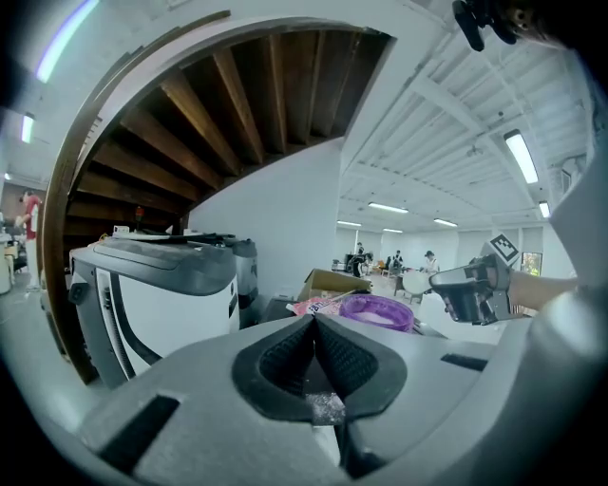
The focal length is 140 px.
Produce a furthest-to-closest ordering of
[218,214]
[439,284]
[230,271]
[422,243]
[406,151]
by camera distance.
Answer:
[422,243] > [406,151] > [218,214] > [230,271] > [439,284]

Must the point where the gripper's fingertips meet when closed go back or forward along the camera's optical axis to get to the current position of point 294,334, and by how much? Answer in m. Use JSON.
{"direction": "back", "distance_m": 0.033}

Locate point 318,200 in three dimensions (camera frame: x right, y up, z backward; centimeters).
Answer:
(10.7, 47.1, -155.6)

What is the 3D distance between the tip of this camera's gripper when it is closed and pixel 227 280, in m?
0.483

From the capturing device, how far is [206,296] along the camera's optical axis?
0.336 m

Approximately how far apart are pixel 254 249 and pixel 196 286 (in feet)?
2.945

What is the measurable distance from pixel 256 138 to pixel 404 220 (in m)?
4.987

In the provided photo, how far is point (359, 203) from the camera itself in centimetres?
399.0

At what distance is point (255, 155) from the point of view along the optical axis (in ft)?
3.991

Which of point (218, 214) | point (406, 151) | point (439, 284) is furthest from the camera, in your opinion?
point (406, 151)

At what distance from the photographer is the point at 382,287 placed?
4499mm

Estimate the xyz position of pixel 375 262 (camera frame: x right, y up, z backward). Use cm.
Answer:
(259.0, -75.5, -528.5)

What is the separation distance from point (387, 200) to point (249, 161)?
11.562 feet

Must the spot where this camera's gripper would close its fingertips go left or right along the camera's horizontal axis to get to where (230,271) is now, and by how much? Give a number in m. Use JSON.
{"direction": "left", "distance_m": 0.320}

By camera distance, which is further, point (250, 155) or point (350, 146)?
point (350, 146)

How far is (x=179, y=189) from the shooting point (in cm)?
101.8

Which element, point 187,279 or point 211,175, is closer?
point 187,279

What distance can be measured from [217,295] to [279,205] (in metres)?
1.242

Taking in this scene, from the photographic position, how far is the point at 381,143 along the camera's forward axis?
1633 millimetres

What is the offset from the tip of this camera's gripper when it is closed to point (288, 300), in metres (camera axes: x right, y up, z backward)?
(-0.108, -0.223, -0.551)

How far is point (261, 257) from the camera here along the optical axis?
1.483m

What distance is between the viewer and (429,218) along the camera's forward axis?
3.916 metres

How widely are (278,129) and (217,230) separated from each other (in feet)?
3.881

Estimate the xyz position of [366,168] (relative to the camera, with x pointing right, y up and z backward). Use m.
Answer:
(1.000, 1.312, -2.263)

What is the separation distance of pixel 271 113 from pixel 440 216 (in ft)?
17.483

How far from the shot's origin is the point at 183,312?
280mm

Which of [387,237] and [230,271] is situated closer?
[230,271]
